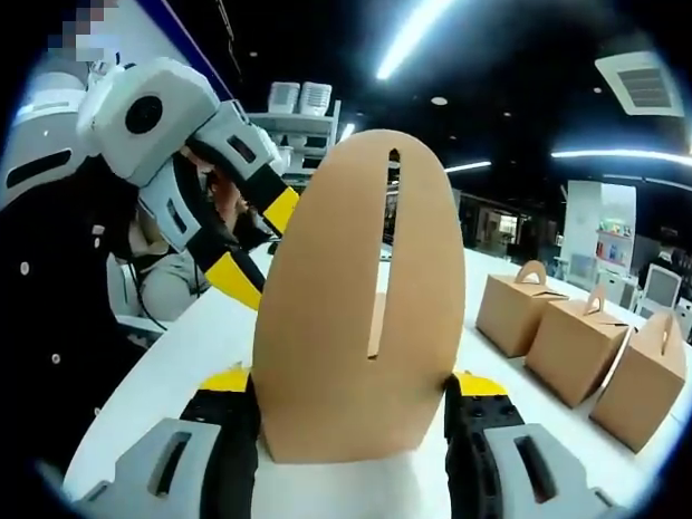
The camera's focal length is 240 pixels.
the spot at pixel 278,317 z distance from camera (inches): 3.1
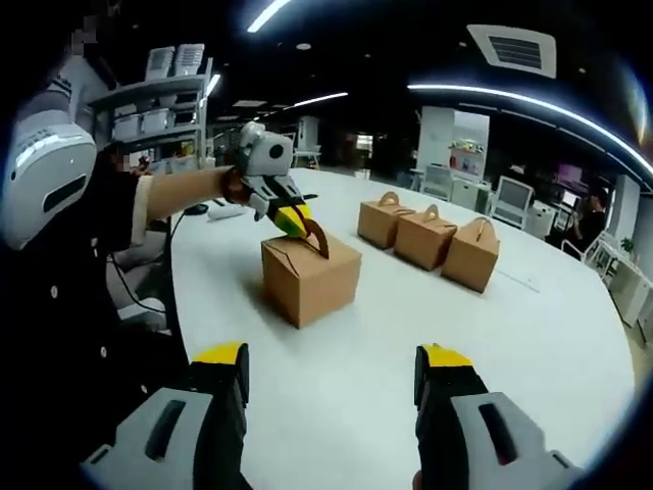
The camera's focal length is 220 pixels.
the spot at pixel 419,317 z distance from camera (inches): 11.0
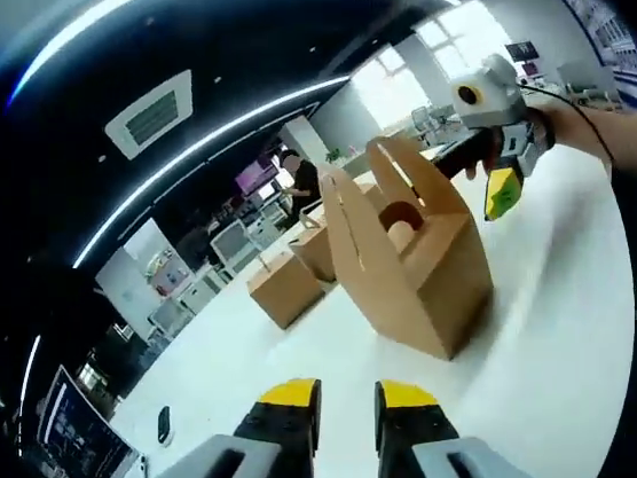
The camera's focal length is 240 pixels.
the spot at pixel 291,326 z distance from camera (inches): 14.8
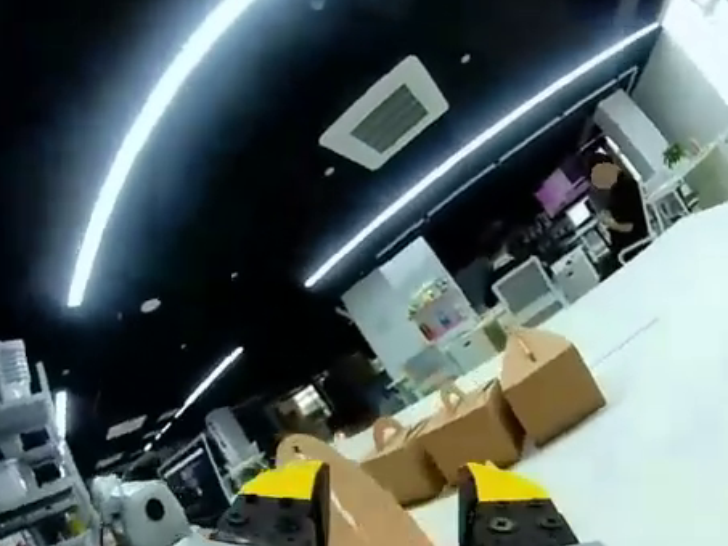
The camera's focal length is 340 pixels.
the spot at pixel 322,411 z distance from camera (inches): 200.8
